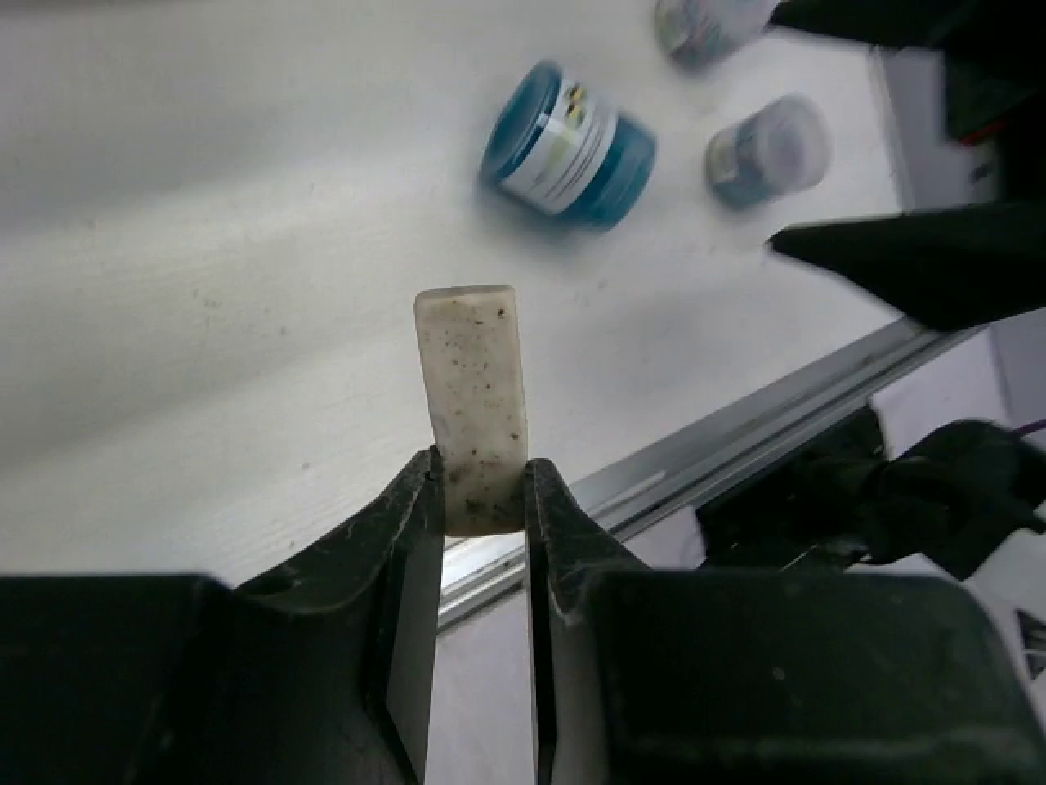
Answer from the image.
If paint floods the photo upward from the bottom, does the white speckled eraser stay clear of it longer than the blue jar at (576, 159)?

no

A scanner reads this picture one horizontal line at a time, beginning with the bottom line. Which of the white speckled eraser or the blue jar does it reach first?

the white speckled eraser

